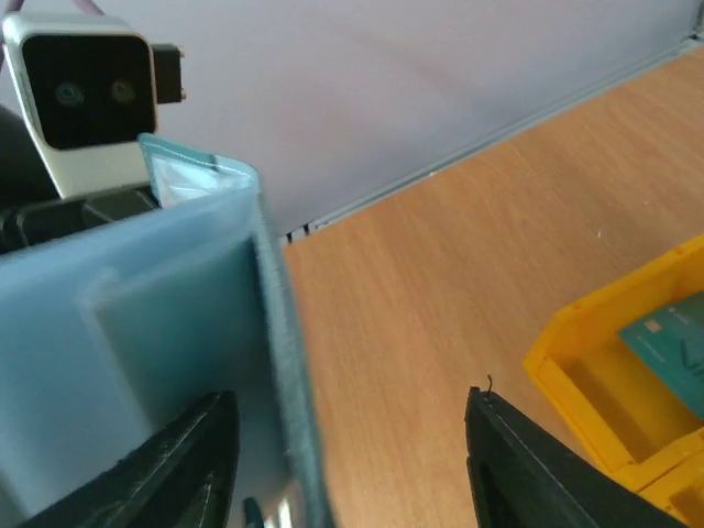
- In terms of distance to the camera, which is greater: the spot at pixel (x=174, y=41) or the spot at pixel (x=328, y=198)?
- The spot at pixel (x=328, y=198).
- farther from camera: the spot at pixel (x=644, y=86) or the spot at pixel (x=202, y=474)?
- The spot at pixel (x=644, y=86).
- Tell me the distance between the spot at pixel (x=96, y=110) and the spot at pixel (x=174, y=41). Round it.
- About 16 in.
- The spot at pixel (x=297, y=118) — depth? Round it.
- About 23 in.
